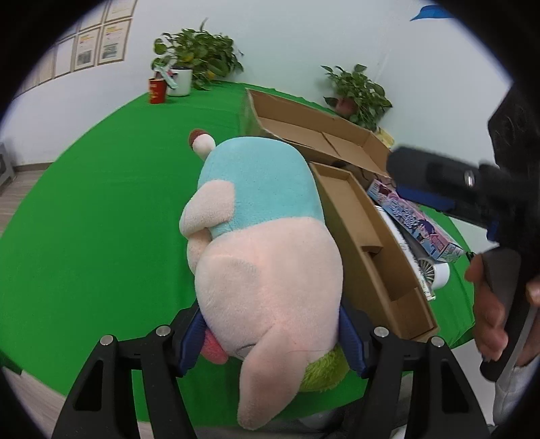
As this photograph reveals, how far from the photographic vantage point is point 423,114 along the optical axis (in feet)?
2.253

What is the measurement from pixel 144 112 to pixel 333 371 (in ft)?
2.088

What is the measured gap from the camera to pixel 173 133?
0.360 meters

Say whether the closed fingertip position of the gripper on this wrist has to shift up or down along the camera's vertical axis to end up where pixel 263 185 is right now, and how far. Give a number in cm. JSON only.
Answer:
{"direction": "up", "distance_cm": 6.1}

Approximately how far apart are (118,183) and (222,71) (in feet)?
2.728

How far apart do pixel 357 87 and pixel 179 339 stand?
49.72 inches

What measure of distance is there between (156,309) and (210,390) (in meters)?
0.082

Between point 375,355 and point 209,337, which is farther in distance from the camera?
point 209,337

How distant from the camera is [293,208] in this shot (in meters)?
0.108

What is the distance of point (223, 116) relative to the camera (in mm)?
492

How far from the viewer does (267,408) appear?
69mm

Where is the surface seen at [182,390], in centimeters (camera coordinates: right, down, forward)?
(-7.1, 12.3, 11.7)

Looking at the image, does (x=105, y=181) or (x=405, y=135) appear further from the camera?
(x=405, y=135)

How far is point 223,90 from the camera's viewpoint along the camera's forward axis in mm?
759

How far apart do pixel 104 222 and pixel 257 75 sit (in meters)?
1.234

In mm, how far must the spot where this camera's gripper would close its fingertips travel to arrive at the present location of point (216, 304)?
53

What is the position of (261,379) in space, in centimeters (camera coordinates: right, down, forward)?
(-0.5, 5.8, 6.8)

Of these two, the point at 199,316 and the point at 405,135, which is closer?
the point at 199,316

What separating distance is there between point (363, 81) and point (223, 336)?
1.299 m

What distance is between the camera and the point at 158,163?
0.280 m

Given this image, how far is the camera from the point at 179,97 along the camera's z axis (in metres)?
0.551

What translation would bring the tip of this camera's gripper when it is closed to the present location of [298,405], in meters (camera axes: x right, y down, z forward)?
(0.023, 0.119, 0.007)

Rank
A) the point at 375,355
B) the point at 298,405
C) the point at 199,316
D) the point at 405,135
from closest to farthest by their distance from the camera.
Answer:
1. the point at 375,355
2. the point at 199,316
3. the point at 298,405
4. the point at 405,135

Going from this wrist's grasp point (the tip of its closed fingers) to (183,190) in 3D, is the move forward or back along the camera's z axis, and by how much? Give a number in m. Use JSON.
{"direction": "forward", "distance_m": 0.126}

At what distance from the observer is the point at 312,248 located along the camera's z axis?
0.094 metres

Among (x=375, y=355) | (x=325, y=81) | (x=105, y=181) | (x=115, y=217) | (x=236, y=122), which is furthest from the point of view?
(x=325, y=81)

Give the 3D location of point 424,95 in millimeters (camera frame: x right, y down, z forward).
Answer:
(754, -692, 649)
